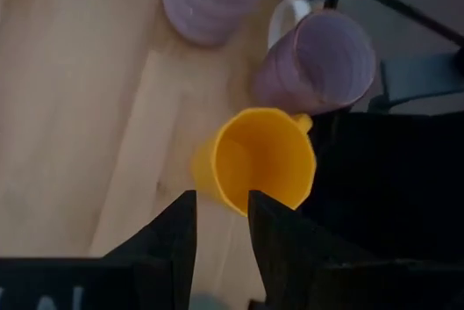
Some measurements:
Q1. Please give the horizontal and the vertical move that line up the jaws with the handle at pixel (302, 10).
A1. 8.3 centimetres right and 9.2 centimetres up to line up with the handle at pixel (302, 10).

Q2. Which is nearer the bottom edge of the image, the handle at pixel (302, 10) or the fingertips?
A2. The fingertips are closer to the bottom edge than the handle at pixel (302, 10).

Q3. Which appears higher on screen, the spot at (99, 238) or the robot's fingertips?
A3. In the photo, the robot's fingertips appear higher than the spot at (99, 238).

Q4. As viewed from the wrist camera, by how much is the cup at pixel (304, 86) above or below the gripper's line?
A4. Looks like 2.8 centimetres up.

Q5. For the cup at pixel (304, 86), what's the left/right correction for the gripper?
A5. Around 7.7 centimetres right.

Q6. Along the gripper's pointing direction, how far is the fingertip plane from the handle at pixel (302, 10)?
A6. 19.3 centimetres forward.

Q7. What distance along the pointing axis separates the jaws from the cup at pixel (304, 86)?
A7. The cup at pixel (304, 86) is 14.6 centimetres ahead.

